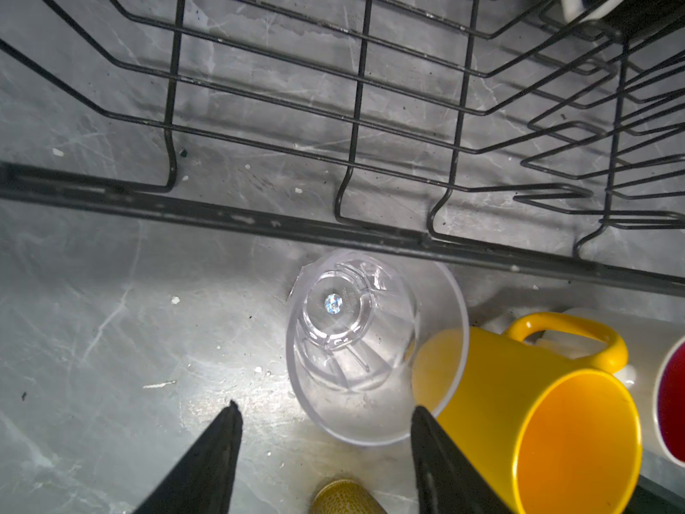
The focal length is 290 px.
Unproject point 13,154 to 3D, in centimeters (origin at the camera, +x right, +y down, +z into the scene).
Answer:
(-18.9, -5.5, 15.4)

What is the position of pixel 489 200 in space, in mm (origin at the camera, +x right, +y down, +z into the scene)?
(119, -43, 242)

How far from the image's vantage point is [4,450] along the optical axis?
156 mm

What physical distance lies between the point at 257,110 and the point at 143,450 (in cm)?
22.0

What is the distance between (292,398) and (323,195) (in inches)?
5.40

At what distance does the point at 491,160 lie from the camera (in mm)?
241

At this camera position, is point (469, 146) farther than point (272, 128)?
Yes

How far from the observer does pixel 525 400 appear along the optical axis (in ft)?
0.457

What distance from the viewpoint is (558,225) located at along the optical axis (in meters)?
0.263

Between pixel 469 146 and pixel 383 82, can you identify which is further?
pixel 469 146

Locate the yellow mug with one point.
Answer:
[545,413]

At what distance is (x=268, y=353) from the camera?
0.197 m

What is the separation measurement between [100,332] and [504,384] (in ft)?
0.770

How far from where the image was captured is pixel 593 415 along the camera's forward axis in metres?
0.167

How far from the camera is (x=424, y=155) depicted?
0.732 feet

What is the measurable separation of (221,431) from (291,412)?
0.455ft

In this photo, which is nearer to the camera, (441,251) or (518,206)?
(441,251)

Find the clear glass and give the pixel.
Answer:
(372,351)

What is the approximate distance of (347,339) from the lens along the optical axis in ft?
0.667
